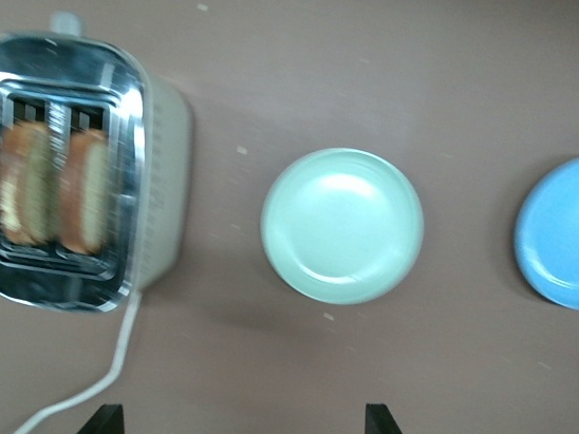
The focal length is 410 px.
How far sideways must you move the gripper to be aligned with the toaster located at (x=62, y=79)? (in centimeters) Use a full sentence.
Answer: To be in line with the toaster located at (x=62, y=79), the fingertips should slide 16.9cm to the left.
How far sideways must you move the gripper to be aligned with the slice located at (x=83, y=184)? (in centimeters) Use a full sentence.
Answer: To be in line with the slice located at (x=83, y=184), the fingertips should slide 14.1cm to the left.
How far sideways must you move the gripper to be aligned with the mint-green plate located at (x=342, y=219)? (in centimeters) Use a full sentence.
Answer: To be in line with the mint-green plate located at (x=342, y=219), the fingertips should slide 10.2cm to the right.
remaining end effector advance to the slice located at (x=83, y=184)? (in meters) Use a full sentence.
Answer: Ignoring sideways offset, the slice located at (x=83, y=184) is ahead of the fingertips along the tool axis by 0.174m.
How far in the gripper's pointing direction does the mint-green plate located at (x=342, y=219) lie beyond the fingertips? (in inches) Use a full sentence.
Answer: Depth-wise, along the approach, the mint-green plate located at (x=342, y=219) lies in front of the fingers by 15.0in.
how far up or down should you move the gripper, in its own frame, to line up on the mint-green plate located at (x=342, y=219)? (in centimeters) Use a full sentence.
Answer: The up/down offset of the mint-green plate located at (x=342, y=219) from the tool axis, in the tool frame, is 8.0cm up.
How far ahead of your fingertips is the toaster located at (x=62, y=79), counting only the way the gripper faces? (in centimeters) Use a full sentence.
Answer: The gripper's remaining advance to be level with the toaster located at (x=62, y=79) is 20.0cm.
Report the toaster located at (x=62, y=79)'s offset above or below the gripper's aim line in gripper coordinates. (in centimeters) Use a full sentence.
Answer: The up/down move of the end effector in its own frame that lines it up with the toaster located at (x=62, y=79) is 19.8cm up.
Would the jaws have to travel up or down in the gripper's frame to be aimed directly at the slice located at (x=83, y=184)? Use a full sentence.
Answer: In the gripper's own frame, the vertical direction toward the slice located at (x=83, y=184) is up.
